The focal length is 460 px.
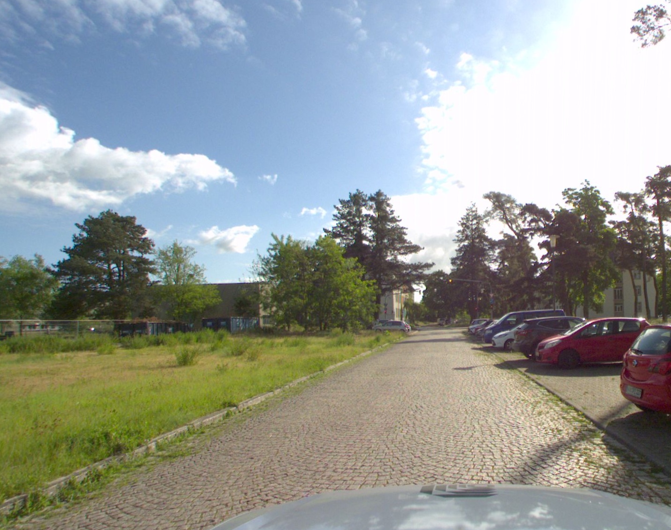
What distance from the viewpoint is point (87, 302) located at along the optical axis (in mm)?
71685

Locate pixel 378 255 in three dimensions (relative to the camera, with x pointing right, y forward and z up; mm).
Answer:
(6598, 66872, 1317)

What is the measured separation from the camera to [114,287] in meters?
74.3

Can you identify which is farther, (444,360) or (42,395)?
(444,360)

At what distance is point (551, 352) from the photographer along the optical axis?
12267 millimetres

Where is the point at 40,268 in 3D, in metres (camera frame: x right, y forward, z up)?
(-43.44, 84.43, -1.18)

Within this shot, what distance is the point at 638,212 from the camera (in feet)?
208

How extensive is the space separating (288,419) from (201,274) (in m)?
75.6

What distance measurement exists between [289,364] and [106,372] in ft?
19.4

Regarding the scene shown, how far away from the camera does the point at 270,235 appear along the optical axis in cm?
5122

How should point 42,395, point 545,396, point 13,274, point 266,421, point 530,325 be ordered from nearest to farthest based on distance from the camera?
point 266,421
point 545,396
point 42,395
point 530,325
point 13,274

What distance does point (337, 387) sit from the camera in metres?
10.9

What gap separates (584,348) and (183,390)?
34.4 feet

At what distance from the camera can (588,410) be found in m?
6.51

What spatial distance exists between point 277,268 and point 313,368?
35852mm

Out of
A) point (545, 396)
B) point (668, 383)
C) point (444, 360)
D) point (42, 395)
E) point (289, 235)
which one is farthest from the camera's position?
point (289, 235)

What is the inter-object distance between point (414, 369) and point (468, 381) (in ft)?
10.7

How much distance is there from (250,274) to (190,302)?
33.0 meters

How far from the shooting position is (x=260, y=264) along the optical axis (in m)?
50.6

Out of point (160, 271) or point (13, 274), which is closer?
point (160, 271)

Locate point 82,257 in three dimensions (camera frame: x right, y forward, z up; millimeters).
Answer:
(-33566, 75153, 524)

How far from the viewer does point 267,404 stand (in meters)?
9.50

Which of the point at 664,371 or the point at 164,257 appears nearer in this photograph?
the point at 664,371
